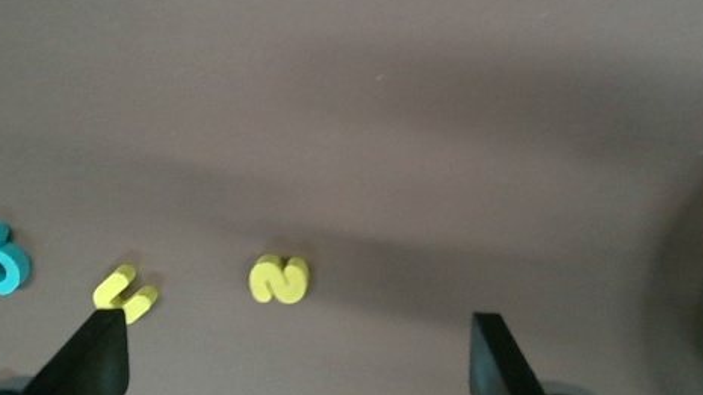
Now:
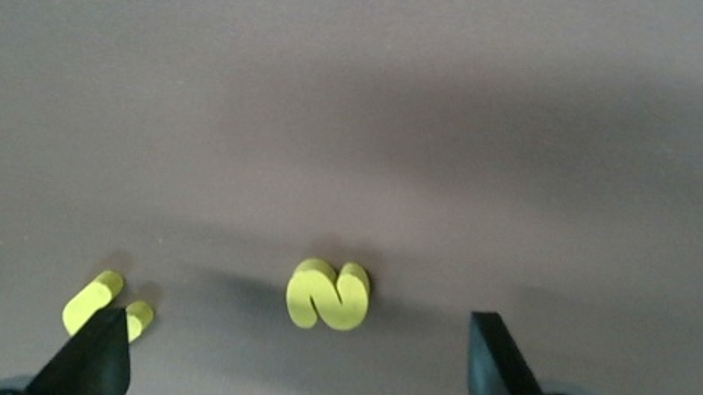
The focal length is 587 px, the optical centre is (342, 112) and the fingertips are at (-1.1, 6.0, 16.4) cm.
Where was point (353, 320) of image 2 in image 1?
[296, 295]
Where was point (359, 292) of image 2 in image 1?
[299, 276]
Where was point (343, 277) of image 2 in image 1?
[288, 267]
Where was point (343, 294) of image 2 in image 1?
[289, 277]
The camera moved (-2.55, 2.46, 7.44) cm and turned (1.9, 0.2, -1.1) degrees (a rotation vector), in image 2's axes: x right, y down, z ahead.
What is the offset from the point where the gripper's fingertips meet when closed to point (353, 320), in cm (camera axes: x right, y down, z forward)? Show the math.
Match in image 1: (296, 295)
Lens distortion: small
Corrected for the turn = (296, 295) rotated by (-1.9, -0.2, 1.1) degrees = (290, 316)
Parallax in x = 290 - 353 = -63 px
Pixels from centre = 290 - 342 = -52 px
Depth = (focal length * move right - pixels from centre * move ahead) / parallax = (587 * (-2.55) - (-52) * 7.44) / (-63) = (-1496.85 - (-386.88)) / (-63) = -1109.97 / (-63) = 17.6 cm
Right of the camera = (x - centre x) * depth / focal length = (353 - 342) * 17.6 / 587 = 0.3 cm
Down from the camera = (y - centre y) * depth / focal length = (320 - 112) * 17.6 / 587 = 6.2 cm
Offset = (right, down, depth) - fingertips = (0.3, 6.2, 17.6) - (-1.1, 6.0, 16.4) = (1.4, 0.2, 1.2) cm
If I closed now, would that point be between the fingertips? maybe
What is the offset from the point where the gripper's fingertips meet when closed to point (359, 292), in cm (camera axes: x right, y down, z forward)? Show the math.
Match in image 1: (299, 276)
Lens distortion: small
Corrected for the turn = (299, 276) rotated by (-1.9, -0.2, 1.1) degrees = (293, 296)
Parallax in x = 293 - 359 = -66 px
Pixels from centre = 293 - 342 = -49 px
Depth = (focal length * move right - pixels from centre * move ahead) / parallax = (587 * (-2.55) - (-49) * 7.44) / (-66) = (-1496.85 - (-364.56)) / (-66) = -1132.29 / (-66) = 17.2 cm
Right of the camera = (x - centre x) * depth / focal length = (359 - 342) * 17.2 / 587 = 0.5 cm
Down from the camera = (y - centre y) * depth / focal length = (292 - 112) * 17.2 / 587 = 5.3 cm
Offset = (right, down, depth) - fingertips = (0.5, 5.3, 17.2) - (-1.1, 6.0, 16.4) = (1.6, -0.7, 0.8) cm
If I closed now, would that point be between the fingertips? maybe
